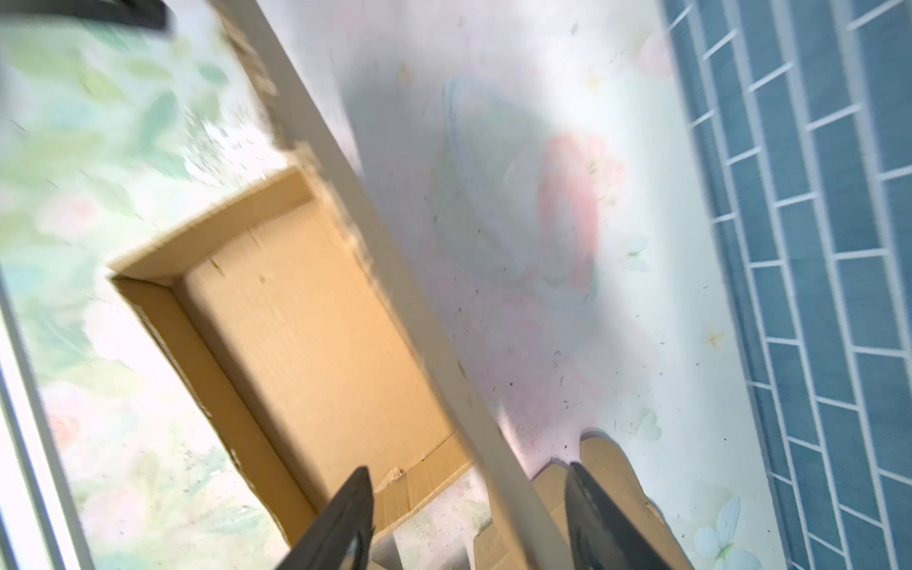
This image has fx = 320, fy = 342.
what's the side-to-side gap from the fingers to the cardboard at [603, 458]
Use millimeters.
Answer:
Right 163 mm.
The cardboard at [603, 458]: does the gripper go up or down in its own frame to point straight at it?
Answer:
Down.
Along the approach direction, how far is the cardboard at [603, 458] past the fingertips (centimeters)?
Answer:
19.0 cm.
